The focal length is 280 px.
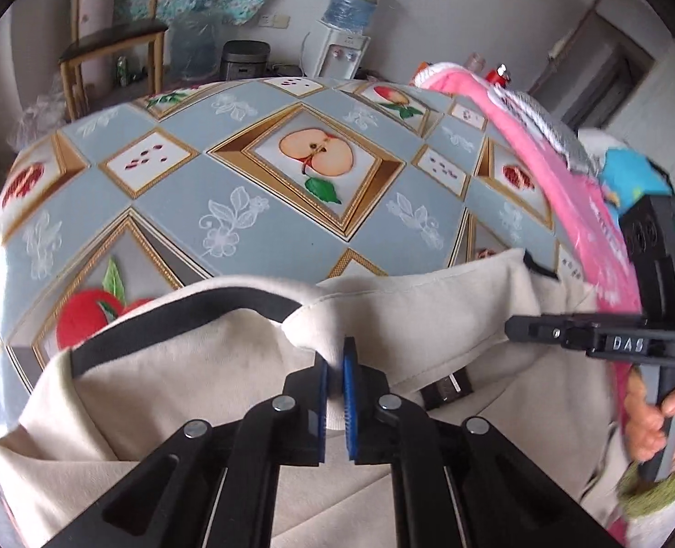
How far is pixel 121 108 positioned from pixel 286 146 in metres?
0.20

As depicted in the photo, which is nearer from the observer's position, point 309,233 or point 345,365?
point 345,365

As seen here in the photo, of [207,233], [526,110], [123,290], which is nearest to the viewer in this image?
[123,290]

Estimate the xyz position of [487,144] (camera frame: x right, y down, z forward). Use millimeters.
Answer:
(227, -197, 351)

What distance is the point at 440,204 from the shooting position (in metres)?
0.25

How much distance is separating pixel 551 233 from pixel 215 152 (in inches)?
15.27

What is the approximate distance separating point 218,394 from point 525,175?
0.45 m

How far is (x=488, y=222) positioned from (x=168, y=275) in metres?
0.29

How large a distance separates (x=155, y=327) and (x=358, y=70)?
1.94m

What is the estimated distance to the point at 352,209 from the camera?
0.678 ft

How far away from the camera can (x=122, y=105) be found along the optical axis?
193mm

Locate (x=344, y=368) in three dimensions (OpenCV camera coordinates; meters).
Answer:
(0.003, 0.036, 0.104)

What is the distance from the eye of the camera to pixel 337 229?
193 millimetres

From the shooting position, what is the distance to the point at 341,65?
1.28 metres

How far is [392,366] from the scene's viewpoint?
128mm

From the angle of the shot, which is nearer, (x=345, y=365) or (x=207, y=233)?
(x=345, y=365)

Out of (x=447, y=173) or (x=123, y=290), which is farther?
(x=447, y=173)

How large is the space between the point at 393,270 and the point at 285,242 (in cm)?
7.4

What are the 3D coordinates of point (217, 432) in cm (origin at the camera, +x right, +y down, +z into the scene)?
(-3.5, 4.7, 6.8)

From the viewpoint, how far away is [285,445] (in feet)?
0.22

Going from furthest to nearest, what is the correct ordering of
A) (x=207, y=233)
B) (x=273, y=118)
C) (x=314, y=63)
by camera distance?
1. (x=314, y=63)
2. (x=273, y=118)
3. (x=207, y=233)

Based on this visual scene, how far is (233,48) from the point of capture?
950mm

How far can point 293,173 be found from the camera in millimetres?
207
